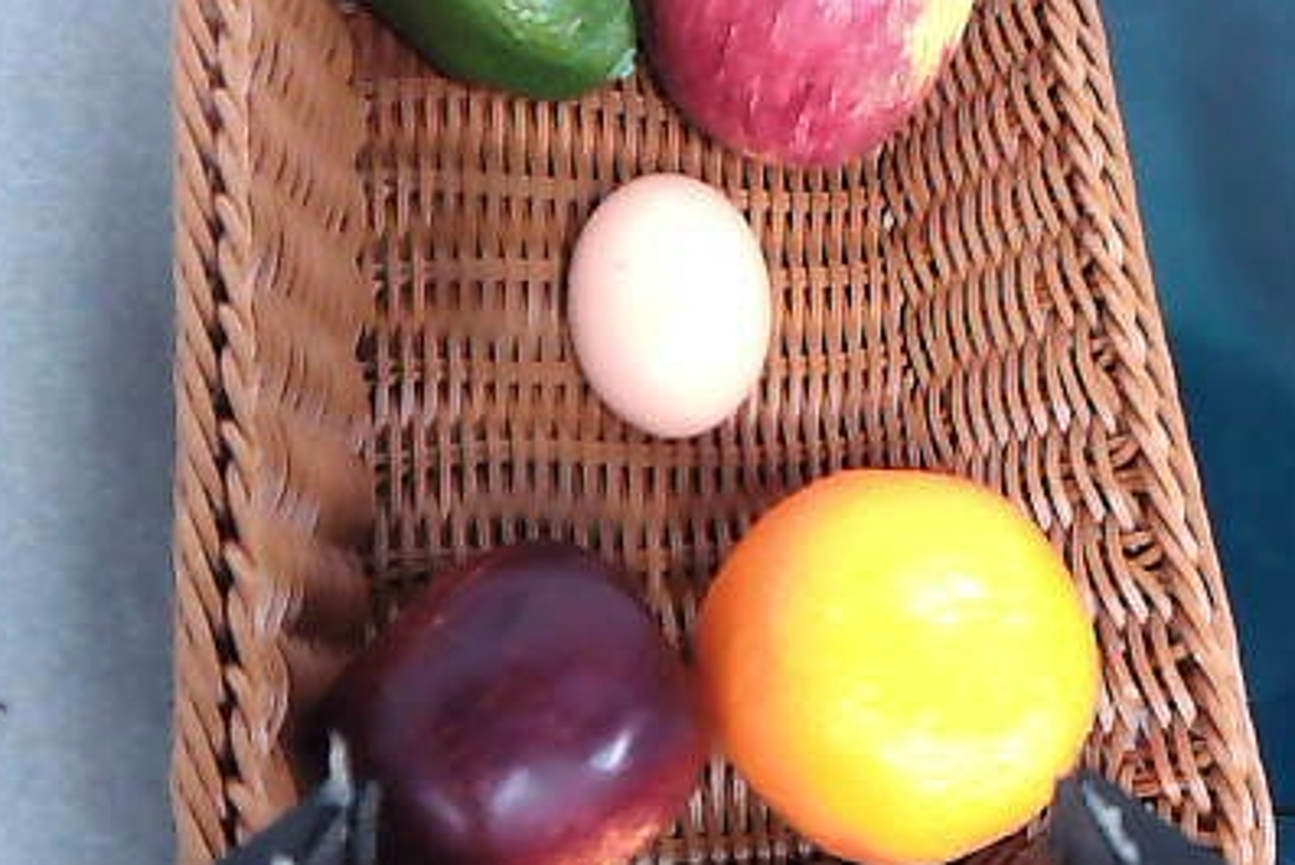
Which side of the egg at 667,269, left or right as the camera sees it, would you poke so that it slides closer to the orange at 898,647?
Left.
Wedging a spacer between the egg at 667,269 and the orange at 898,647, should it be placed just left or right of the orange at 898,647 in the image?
Left.
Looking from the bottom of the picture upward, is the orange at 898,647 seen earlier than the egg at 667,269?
Yes.
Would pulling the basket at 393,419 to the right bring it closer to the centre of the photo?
Yes.
